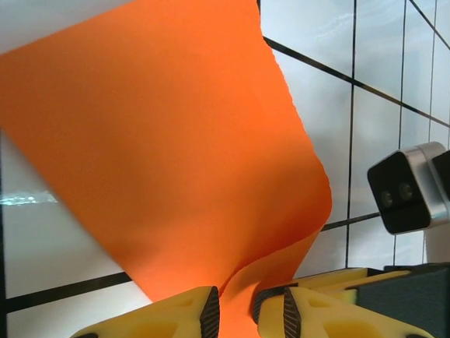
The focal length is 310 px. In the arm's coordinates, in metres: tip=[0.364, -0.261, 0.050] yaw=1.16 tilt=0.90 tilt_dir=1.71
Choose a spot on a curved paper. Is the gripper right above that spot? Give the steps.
Curved paper: at (171, 140)
Spot straight below the gripper: (179, 273)
Gap right in the picture ≈ -0.004 m
Gap up in the picture ≈ 0.051 m
Picture right, in the arm's axes = (cos(yaw), sin(yaw)) = (cos(1.16), sin(1.16)) = (0.399, 0.917)
Picture up, in the arm's axes = (-sin(yaw), cos(yaw)) = (-0.917, 0.399)
Move = gap right * picture right + gap up * picture up = -0.004 * (0.399, 0.917) + 0.051 * (-0.917, 0.399) = (-0.048, 0.017) m
New position = tip + move = (0.364, -0.261) + (-0.048, 0.017) = (0.316, -0.244) m
Distance to move = sqrt((-0.048)^2 + 0.017^2) = 0.051 m
Lined up (within 0.02 m)? 0.051 >= 0.02, so no
